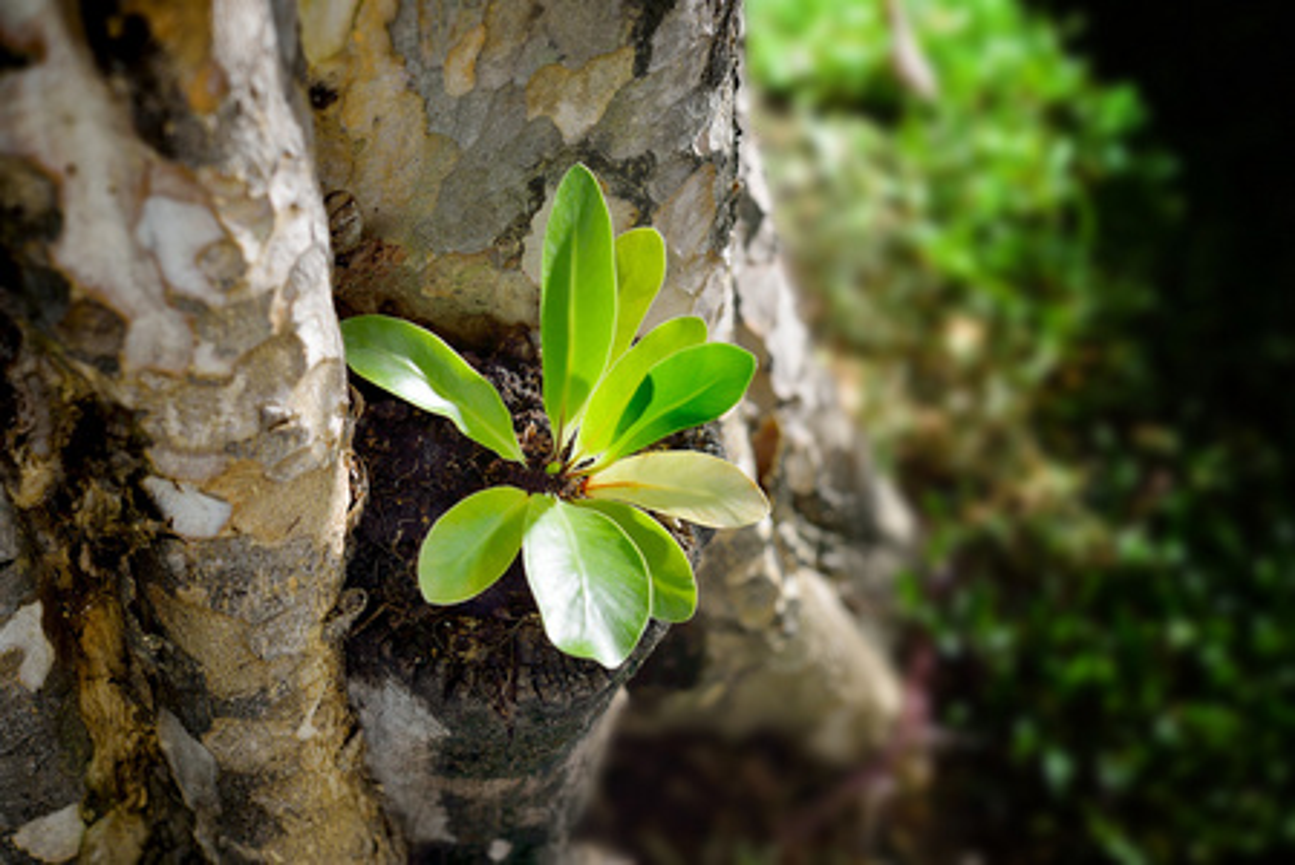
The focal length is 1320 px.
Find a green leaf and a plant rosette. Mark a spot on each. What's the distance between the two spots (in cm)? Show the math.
Green leaf: at (575, 298), depth: about 38.4 cm
Plant rosette: at (589, 436), depth: about 40.7 cm
Offset across the image: about 4.0 cm
Depth offset = 40.7 - 38.4 = 2.3 cm
Total distance = sqrt(offset across the image^2 + depth offset^2) = sqrt(4.0^2 + 2.3^2) = 4.6 cm
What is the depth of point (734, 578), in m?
0.57
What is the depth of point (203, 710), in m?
0.40
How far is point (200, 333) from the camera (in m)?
0.33
